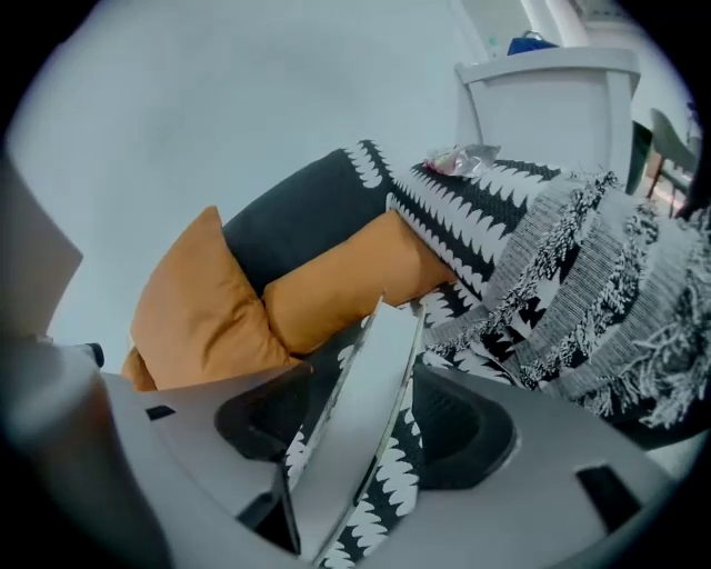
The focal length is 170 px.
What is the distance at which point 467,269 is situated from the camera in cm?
21.3

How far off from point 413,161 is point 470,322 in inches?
17.62

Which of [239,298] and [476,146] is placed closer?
[476,146]

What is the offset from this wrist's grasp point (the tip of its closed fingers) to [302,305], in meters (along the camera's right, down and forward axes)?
(-0.091, -0.016, 0.185)

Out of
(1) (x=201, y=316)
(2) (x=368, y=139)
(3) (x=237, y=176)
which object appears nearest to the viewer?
(1) (x=201, y=316)

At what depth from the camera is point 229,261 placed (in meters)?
0.258

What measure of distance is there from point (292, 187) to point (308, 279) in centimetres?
21.4

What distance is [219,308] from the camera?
0.239 metres

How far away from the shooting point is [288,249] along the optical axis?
338 mm

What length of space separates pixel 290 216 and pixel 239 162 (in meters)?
0.193

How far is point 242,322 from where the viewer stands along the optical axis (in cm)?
25.3

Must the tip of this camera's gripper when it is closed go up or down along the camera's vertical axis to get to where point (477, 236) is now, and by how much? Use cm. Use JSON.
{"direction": "up", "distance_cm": 11.3}

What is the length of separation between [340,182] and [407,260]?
0.720 ft

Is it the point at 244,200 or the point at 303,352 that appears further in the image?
the point at 244,200

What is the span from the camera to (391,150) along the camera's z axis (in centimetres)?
36.5

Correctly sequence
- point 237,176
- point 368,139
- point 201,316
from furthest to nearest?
1. point 368,139
2. point 237,176
3. point 201,316

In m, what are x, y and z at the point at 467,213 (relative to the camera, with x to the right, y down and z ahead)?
(0.143, -0.092, 0.186)

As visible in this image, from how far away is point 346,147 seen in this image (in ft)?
1.128

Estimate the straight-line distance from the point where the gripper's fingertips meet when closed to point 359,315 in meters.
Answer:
0.180

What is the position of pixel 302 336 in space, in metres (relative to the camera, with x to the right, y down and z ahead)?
(-0.097, 0.092, 0.283)

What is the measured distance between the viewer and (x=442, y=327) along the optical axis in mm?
236

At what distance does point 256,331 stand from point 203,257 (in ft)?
0.557

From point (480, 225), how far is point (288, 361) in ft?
1.154

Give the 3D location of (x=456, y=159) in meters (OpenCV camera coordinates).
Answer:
(0.140, -0.178, 0.186)

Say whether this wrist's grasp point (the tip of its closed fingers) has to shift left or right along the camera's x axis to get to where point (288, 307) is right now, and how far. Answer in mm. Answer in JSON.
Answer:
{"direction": "left", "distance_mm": 118}

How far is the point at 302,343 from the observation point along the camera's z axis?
0.923 ft
